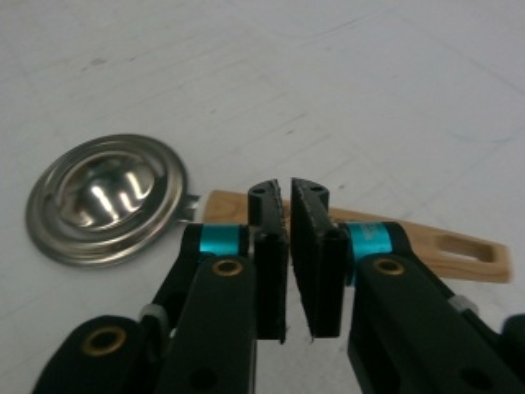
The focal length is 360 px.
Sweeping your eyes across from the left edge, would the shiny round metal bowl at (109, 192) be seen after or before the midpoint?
before
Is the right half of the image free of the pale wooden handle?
no
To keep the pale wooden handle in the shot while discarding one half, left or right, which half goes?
left
